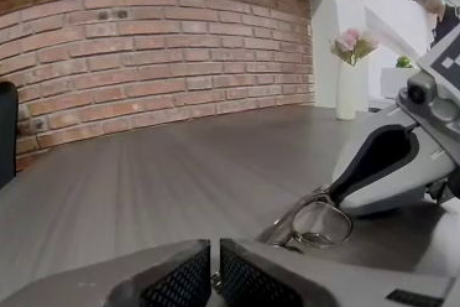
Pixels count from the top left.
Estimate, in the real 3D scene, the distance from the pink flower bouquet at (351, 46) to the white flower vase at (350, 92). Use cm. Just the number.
15.1
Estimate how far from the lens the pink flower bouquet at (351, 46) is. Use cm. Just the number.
47.2
